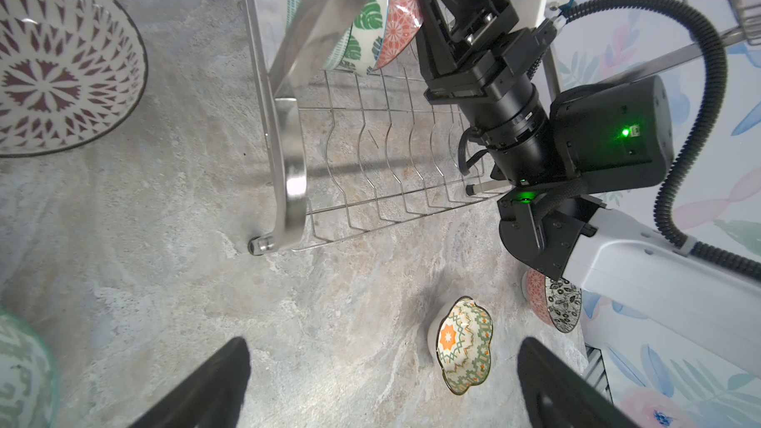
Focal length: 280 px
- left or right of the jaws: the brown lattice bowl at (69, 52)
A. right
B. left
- B
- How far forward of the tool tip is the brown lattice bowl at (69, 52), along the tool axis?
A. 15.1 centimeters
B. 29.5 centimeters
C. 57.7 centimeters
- A
